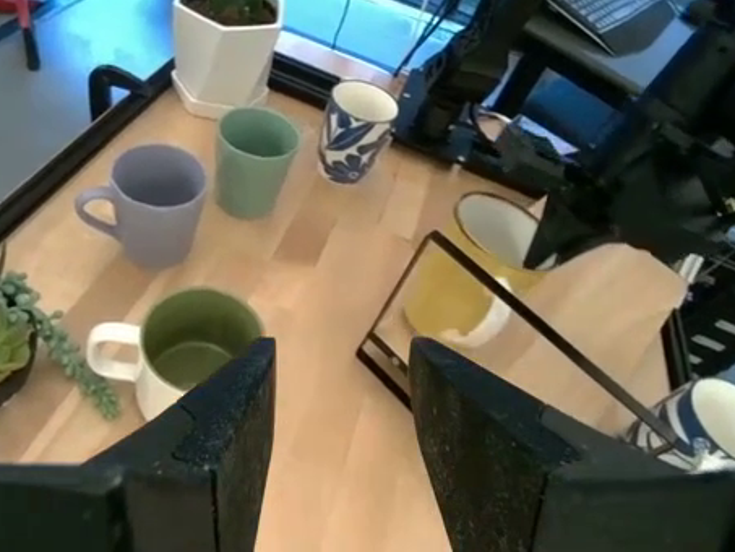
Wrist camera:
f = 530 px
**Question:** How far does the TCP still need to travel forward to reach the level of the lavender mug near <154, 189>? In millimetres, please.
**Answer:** About 417mm

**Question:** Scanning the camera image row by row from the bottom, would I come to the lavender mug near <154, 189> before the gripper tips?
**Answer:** No

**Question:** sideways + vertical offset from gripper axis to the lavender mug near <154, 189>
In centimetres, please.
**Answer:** Left 14.8cm, then down 5.1cm

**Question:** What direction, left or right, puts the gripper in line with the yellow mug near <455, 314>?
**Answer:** Right

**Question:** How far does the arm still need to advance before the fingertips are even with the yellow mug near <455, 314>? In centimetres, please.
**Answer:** About 29.1cm

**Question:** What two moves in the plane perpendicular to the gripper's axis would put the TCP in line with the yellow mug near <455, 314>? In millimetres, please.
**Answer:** Right 121mm, then down 128mm

